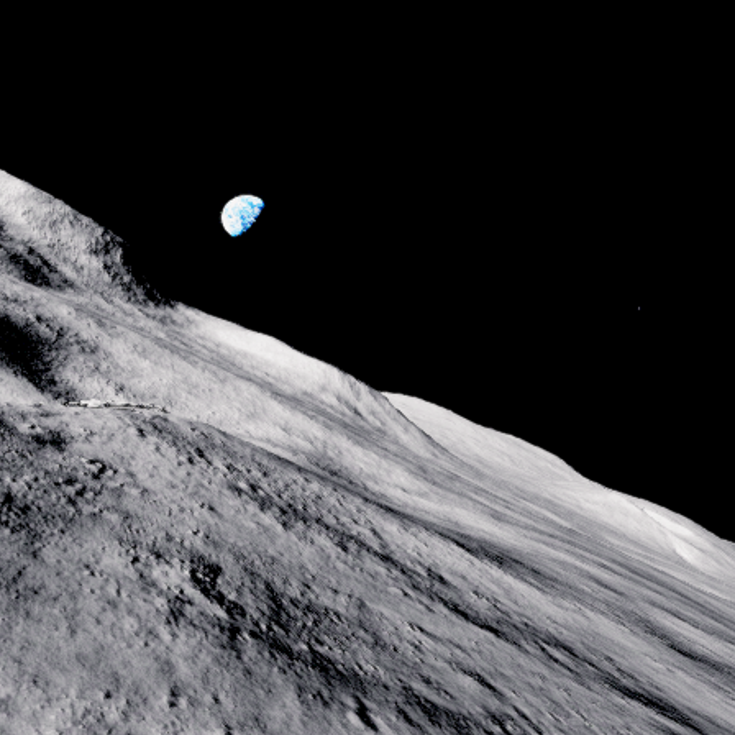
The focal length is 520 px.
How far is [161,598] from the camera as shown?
649 inches

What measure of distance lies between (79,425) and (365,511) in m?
22.4

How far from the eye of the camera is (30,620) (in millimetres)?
12779

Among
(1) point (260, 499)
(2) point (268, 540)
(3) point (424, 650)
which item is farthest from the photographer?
(1) point (260, 499)

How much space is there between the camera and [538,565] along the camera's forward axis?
59.5 metres

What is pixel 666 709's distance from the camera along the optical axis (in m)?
24.7

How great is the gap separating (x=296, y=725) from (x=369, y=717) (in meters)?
2.47

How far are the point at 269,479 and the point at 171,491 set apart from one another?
13.2 m

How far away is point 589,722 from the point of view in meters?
18.9

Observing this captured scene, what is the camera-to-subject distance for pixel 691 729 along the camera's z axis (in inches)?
903

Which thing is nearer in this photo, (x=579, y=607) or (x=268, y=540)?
(x=268, y=540)

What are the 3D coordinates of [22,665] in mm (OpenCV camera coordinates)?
(-6968, 6127, 11038)

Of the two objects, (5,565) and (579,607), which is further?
(579,607)

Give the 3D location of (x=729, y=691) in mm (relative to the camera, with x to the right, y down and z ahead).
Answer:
(25160, 22662, 33876)

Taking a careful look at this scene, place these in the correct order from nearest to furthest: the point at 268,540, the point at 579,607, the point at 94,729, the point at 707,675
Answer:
1. the point at 94,729
2. the point at 268,540
3. the point at 707,675
4. the point at 579,607

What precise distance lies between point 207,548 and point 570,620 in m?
27.5

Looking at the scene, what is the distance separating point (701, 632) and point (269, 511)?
181 feet

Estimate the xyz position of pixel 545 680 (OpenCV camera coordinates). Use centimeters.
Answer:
(778, 1368, 2180)

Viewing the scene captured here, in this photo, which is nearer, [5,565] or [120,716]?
[120,716]

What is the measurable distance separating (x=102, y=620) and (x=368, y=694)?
7488mm

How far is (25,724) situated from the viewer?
9537mm

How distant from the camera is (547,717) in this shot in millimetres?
17789

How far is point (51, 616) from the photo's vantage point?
43.7 ft
